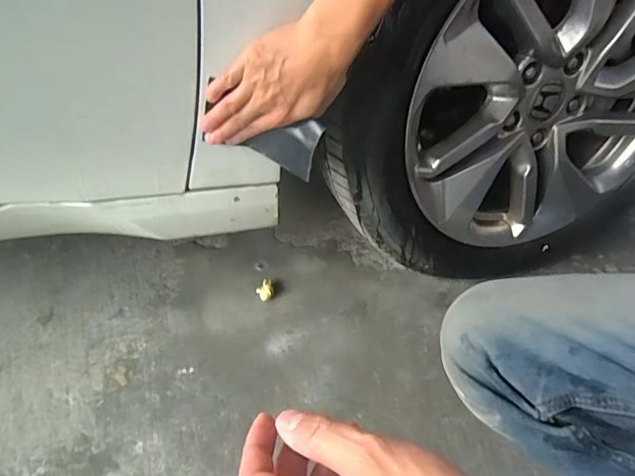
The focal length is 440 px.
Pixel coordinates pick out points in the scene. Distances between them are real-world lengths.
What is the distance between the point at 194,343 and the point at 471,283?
46.5 centimetres

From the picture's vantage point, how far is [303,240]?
84.8 cm

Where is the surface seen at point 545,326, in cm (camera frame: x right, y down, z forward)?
(17.5, 6.8, 33.7)

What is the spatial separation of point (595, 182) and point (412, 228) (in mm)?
354

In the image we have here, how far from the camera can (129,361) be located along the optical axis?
2.039 feet

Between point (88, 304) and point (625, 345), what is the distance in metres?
0.71

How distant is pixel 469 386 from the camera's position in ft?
1.20

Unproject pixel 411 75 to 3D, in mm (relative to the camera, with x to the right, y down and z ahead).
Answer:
(109, -188, 509)

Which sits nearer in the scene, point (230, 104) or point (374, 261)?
point (230, 104)

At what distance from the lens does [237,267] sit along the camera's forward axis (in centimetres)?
78.3

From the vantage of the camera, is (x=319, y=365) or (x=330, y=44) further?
(x=319, y=365)

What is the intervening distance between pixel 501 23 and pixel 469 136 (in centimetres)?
14.2

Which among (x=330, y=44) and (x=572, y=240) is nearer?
(x=330, y=44)

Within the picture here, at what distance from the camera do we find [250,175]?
0.54 m

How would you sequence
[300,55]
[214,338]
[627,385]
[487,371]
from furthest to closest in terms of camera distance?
1. [214,338]
2. [300,55]
3. [487,371]
4. [627,385]

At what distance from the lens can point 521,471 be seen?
503 mm

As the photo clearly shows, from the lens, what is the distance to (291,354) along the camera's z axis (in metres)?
0.63

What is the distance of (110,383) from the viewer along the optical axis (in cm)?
59.1

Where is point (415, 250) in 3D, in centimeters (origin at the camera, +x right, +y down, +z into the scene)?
(14.6, 1.9, 65.9)

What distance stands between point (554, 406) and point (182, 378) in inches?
18.04

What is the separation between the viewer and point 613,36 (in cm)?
57.3

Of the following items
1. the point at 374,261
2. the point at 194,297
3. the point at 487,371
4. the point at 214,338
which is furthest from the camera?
the point at 374,261

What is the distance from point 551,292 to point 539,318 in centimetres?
3.5
